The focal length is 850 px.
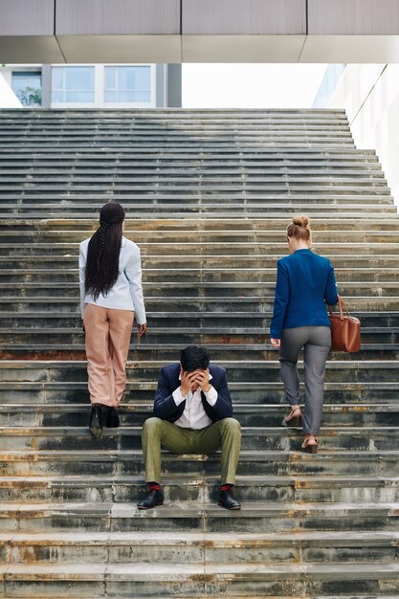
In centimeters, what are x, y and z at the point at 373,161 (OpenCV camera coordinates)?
(243, -193, 1185)

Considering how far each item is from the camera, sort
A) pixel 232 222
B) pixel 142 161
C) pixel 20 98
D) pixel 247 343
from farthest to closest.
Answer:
1. pixel 20 98
2. pixel 142 161
3. pixel 232 222
4. pixel 247 343

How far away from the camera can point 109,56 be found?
845 cm

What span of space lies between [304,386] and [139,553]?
1837 millimetres

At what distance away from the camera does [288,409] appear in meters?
5.98

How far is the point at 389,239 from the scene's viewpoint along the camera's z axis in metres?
9.37

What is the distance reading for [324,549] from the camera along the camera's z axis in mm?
4902

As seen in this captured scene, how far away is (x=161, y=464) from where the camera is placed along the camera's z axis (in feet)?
17.7

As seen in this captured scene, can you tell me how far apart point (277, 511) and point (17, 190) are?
7.04 m

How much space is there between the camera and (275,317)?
18.4ft

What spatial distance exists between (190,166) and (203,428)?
6.86 meters

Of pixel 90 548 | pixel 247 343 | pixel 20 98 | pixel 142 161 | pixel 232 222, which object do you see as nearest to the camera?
pixel 90 548

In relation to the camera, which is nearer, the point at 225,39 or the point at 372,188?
the point at 225,39

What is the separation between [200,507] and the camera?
5137mm

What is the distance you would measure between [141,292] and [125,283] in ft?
0.45

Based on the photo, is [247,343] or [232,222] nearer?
[247,343]

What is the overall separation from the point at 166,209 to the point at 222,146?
2.56m

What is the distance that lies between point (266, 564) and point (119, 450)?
132 centimetres

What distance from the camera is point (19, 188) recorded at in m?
11.0

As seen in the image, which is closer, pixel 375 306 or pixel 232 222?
pixel 375 306

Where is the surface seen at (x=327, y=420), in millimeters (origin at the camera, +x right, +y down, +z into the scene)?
(901, 851, 5980)

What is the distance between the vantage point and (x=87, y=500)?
209 inches

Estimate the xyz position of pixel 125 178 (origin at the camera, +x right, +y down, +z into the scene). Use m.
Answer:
(-0.98, -1.61, 11.35)
